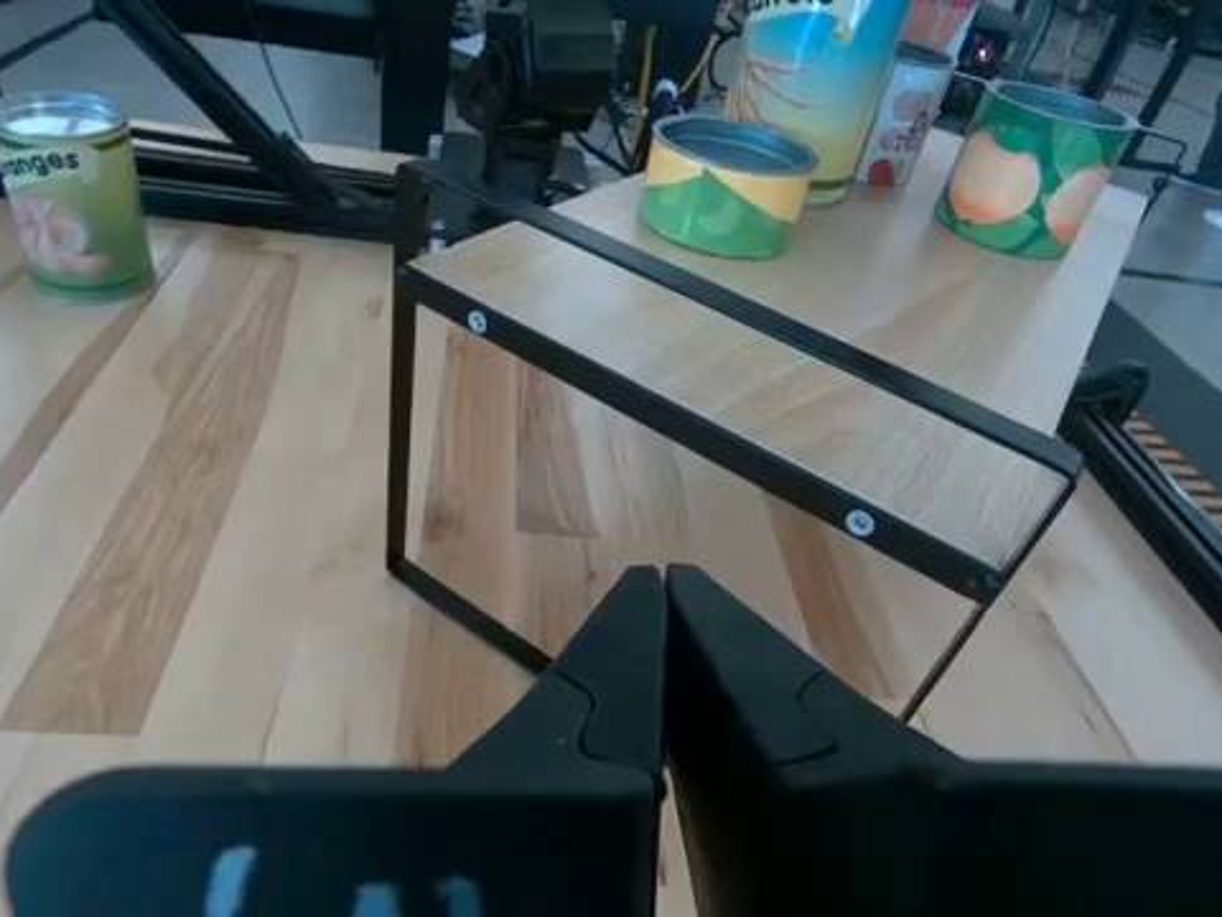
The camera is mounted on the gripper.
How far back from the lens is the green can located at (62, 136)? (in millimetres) 427 millimetres, roughly.
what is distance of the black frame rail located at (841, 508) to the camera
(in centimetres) Its depth is about 22 centimetres.
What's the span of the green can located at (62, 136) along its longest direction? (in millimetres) Somewhere around 113 millimetres.
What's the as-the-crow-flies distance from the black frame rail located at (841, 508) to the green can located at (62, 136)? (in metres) approx 0.44 metres
